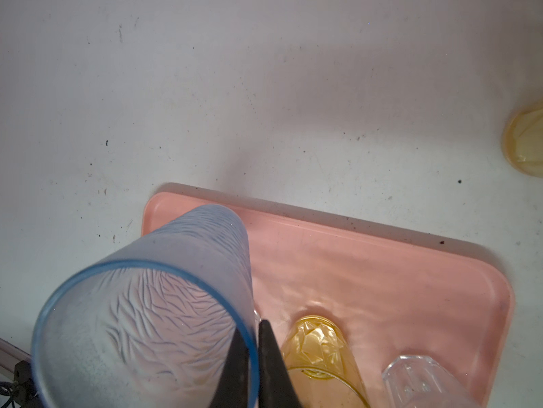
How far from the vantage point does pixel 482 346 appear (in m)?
0.23

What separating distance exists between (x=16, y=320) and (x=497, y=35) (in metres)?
0.74

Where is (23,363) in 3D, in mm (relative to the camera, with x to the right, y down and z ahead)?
(-432, 259, 359)

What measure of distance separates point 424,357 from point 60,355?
291 millimetres

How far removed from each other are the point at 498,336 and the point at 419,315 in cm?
6.0

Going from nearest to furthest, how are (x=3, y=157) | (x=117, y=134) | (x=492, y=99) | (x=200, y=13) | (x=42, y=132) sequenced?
1. (x=492, y=99)
2. (x=200, y=13)
3. (x=117, y=134)
4. (x=42, y=132)
5. (x=3, y=157)

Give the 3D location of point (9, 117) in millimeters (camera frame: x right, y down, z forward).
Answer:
(-434, -134, 339)

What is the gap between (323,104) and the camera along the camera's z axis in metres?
0.25

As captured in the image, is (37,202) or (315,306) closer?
(315,306)

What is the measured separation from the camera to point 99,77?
29.9 centimetres

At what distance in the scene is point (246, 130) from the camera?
0.863 feet

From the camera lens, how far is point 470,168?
223 millimetres

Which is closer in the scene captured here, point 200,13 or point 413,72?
point 413,72

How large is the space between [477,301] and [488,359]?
0.162 feet

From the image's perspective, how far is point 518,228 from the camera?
219 millimetres

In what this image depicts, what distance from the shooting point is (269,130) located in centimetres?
25.8

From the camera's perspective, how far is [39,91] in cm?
32.3
